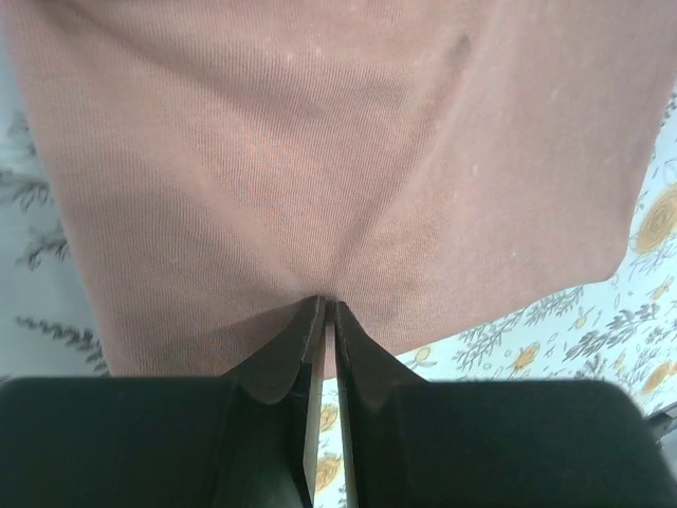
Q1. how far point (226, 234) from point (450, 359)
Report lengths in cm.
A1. 14.2 cm

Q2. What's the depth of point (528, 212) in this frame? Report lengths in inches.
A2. 7.2 in

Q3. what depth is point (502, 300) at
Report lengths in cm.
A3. 20.3 cm

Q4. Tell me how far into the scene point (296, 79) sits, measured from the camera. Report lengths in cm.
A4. 10.8 cm

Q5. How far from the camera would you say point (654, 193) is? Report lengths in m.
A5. 0.232 m

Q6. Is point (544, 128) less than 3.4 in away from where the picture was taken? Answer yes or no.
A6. No

